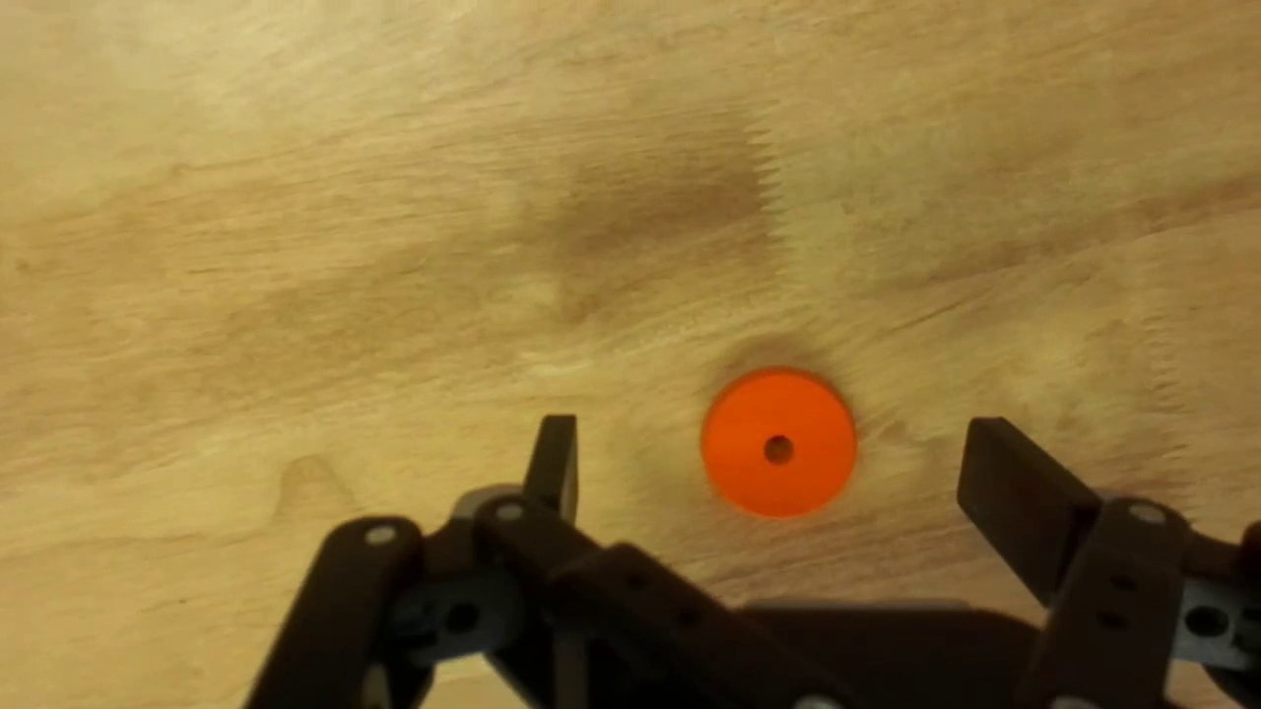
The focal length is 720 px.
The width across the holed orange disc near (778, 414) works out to 0.037 m.
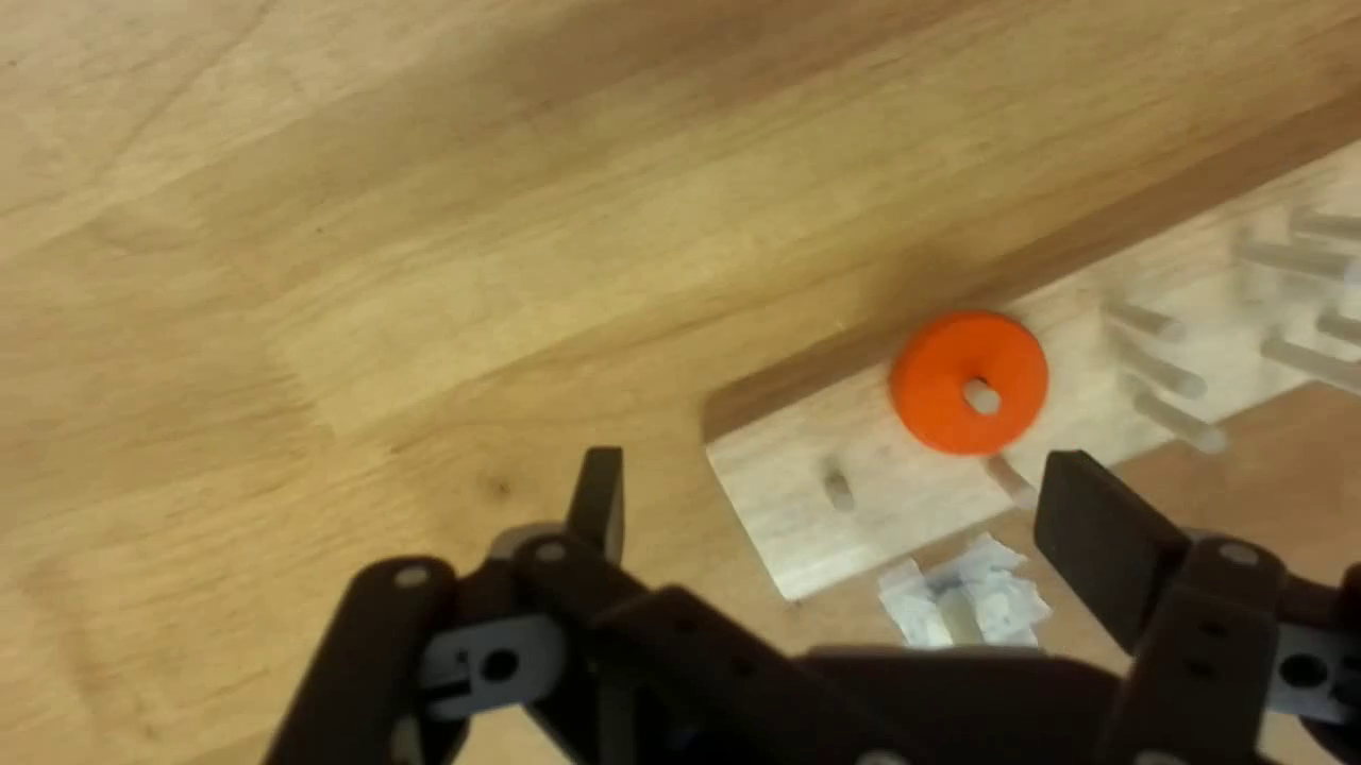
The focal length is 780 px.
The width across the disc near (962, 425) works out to 0.037 m.
